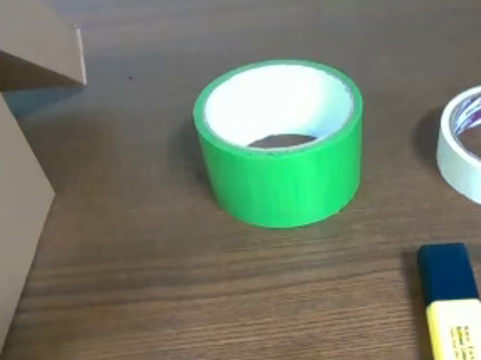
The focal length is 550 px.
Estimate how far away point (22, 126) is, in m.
0.372
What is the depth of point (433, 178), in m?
0.322
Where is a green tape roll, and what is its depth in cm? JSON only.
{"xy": [282, 186], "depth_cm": 27.7}
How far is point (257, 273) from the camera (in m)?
0.279
